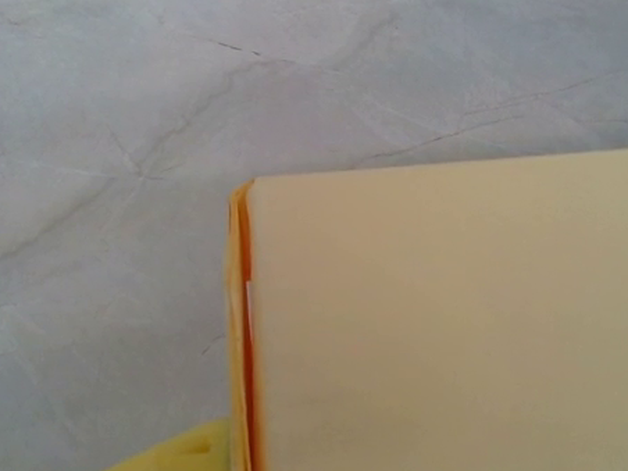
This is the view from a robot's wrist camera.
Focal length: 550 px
| range to the point at [216, 57] (inches) | 8.3 |
| range to the point at [567, 53] (inches) | 8.9 |
| range to the point at [542, 153] (inches) | 7.8 |
| range to the point at [21, 134] (inches) | 7.4 |
| range to the point at [91, 261] (inches) | 6.5 |
